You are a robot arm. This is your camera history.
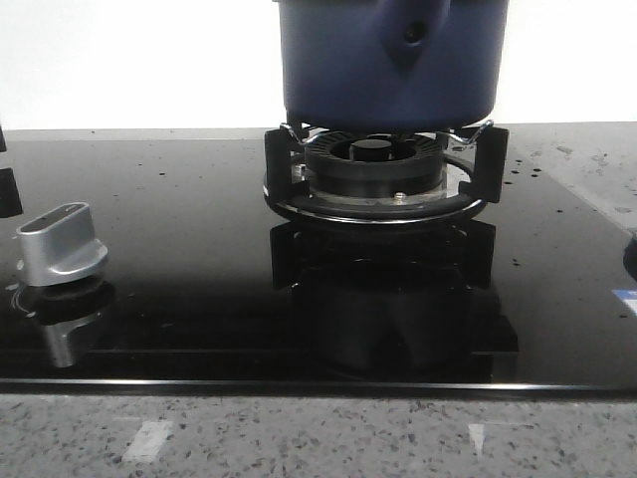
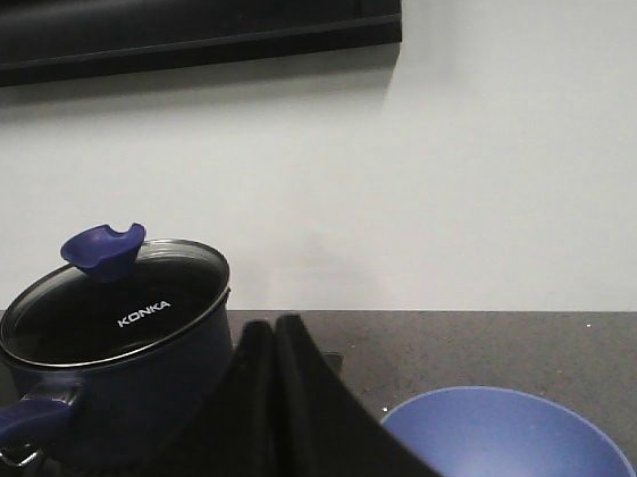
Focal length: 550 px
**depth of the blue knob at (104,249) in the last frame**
41.2 cm

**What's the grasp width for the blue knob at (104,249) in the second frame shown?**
5.7 cm

